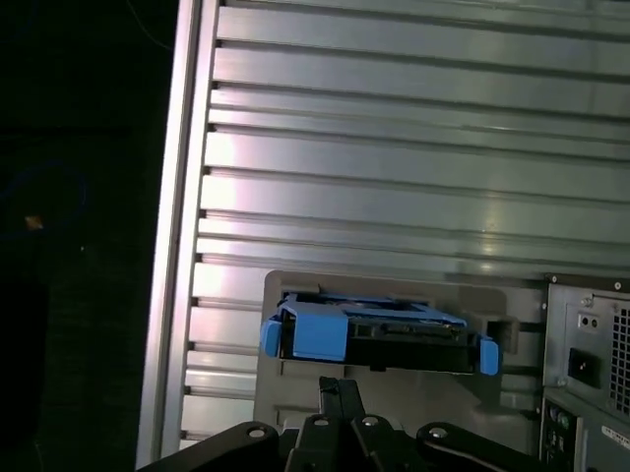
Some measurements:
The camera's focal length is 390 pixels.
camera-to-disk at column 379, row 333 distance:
19.8 centimeters
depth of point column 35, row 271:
111.9 centimeters
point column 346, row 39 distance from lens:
35.9 centimeters
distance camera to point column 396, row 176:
35.6 centimeters
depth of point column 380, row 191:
35.6 centimeters
